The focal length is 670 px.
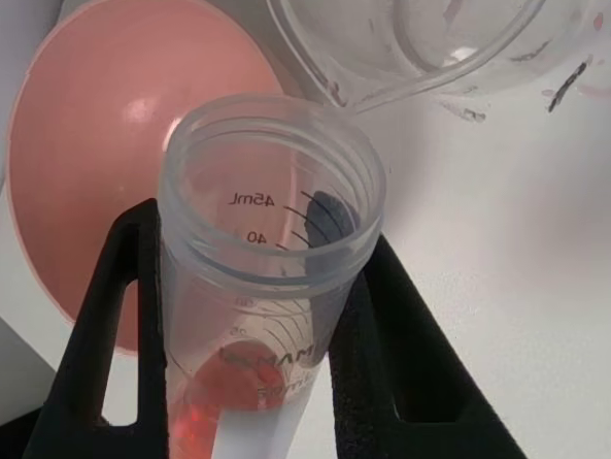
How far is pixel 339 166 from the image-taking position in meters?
0.111

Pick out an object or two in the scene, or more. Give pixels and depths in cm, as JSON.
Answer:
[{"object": "red-pigment tube", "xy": [253, 309], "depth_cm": 9.8}]

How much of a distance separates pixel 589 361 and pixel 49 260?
0.232m

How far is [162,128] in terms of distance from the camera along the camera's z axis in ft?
1.063

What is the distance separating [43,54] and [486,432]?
257 millimetres

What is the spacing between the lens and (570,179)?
27.6 centimetres

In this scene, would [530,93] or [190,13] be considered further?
[530,93]

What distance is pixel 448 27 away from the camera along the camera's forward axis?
0.283 metres

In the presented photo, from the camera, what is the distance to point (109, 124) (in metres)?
0.317

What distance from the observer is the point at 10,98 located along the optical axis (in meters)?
0.365

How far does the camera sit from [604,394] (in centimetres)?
28.1

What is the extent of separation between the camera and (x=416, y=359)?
9.4 cm

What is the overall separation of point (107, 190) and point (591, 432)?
0.238m

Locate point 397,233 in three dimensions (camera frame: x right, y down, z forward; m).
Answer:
(0.039, 0.002, 0.306)

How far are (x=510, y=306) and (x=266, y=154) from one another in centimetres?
20.2

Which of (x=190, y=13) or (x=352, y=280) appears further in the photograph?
(x=190, y=13)

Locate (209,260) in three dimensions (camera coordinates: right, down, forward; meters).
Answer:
(-0.014, 0.004, 0.093)
